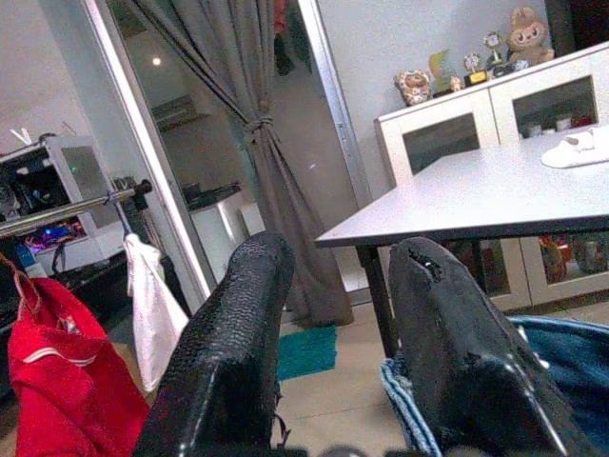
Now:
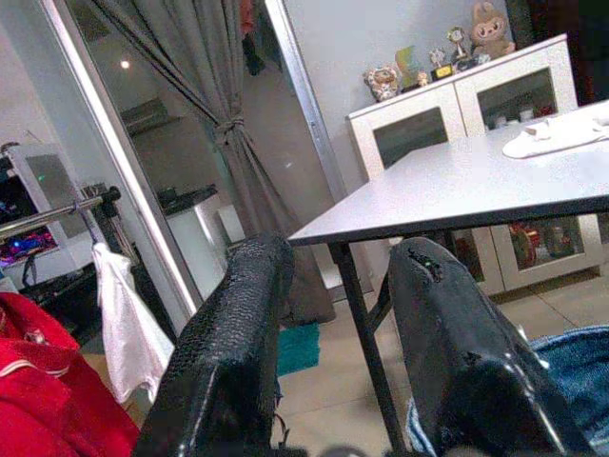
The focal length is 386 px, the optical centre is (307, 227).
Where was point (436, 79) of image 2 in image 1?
[469, 84]
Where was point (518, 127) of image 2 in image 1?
[554, 136]
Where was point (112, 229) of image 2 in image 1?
[142, 221]
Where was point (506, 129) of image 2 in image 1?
[542, 139]
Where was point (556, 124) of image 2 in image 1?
[599, 134]
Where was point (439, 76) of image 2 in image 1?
[472, 82]
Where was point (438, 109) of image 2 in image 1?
[471, 115]
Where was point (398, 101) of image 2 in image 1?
[429, 106]
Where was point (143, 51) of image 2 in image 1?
[178, 50]
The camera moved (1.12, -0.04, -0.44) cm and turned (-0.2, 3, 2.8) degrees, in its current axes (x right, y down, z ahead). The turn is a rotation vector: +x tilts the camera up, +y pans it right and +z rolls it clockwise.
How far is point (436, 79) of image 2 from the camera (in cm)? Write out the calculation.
Match in image 1: (469, 84)
Lens distortion: small
Corrected for the turn = (469, 84) rotated by (0.2, -3, -2.8) degrees = (439, 78)
Parallax in x = 439 - 436 = 3 px, too small to triangulate
Depth by eye ≈ 143.4 cm
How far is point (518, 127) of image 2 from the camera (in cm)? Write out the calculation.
Match in image 1: (554, 136)
Lens distortion: small
Corrected for the turn = (554, 136) rotated by (0.2, -3, -2.8) degrees = (522, 126)
Parallax in x = 522 - 518 = 4 px, too small to triangulate
Depth by eye ≈ 94.1 cm
